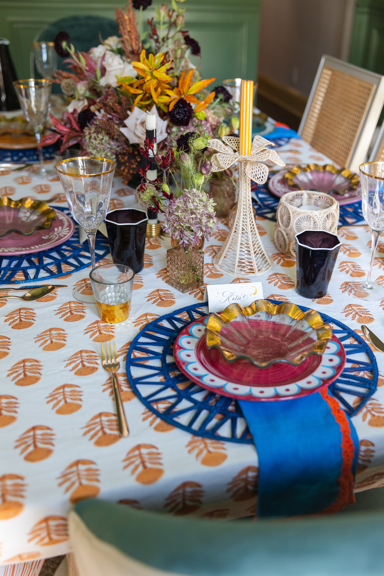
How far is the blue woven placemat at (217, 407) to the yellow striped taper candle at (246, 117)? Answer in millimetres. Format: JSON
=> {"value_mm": 533}
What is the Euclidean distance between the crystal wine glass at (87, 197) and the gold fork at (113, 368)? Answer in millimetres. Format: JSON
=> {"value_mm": 308}
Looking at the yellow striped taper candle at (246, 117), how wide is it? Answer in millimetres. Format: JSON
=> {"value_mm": 20}
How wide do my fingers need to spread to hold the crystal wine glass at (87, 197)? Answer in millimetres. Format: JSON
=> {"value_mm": 73}
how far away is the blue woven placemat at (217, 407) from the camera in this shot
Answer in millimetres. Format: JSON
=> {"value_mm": 995}
